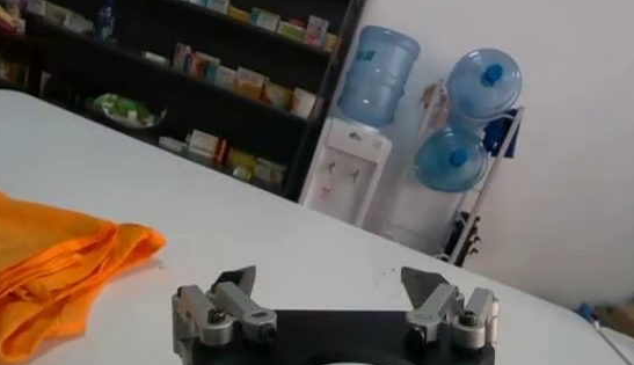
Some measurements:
Operator: How far away does the spot at 37,161 sit from the point where this was shot? Measure in metres.
Robot: About 0.53m.
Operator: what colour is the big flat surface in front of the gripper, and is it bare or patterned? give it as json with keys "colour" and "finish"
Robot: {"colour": "white", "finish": "bare"}
Operator: How far does the camera sit from the spot at 587,31? Measure in metres.
Robot: About 1.69m.
Operator: Distance of the T-shirt seen at 19,265 from camera < 0.5m?
Robot: Yep.
Operator: Find which of the spot at 597,45 and the spot at 170,30 lies farther from the camera.
Robot: The spot at 170,30.
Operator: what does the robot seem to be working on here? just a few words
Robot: handling or folding orange fabric
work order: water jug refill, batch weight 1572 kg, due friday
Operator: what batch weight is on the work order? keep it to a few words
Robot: 1572 kg
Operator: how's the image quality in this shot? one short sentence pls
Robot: it's a bit soft and grainy, with fairly dim lighting.
